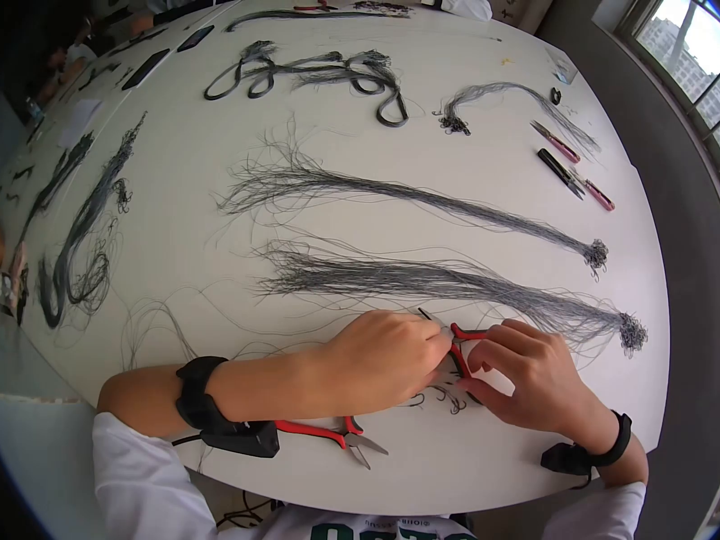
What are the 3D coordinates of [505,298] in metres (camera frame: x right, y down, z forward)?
(0.151, 0.030, 0.260)

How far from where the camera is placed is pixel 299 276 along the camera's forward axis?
0.259 m

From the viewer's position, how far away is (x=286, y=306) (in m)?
0.253

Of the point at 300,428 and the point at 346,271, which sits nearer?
the point at 300,428

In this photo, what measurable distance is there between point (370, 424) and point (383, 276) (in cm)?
14.0

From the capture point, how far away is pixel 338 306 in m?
0.255

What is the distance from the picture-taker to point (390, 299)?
0.845 feet

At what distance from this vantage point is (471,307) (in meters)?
0.256

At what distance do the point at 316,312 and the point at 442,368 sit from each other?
5.10 inches

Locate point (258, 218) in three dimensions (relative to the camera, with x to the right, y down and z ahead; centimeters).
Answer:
(-10.9, -5.4, 27.8)

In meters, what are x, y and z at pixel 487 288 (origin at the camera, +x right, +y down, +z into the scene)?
(0.130, 0.019, 0.261)

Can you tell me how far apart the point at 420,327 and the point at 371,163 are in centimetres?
20.1

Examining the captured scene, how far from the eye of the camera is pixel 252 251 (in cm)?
26.8

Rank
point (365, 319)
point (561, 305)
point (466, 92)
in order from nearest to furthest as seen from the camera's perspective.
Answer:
point (365, 319), point (561, 305), point (466, 92)

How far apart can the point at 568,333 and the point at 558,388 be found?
139 mm

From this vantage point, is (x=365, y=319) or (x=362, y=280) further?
(x=362, y=280)

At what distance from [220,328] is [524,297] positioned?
316mm

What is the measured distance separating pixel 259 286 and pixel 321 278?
0.204ft

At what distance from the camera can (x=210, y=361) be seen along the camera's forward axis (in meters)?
0.180

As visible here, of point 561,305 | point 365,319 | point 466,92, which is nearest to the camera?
point 365,319

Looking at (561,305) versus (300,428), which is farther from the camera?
(561,305)

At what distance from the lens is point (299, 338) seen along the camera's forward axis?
0.245 m

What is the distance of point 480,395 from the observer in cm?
19.6
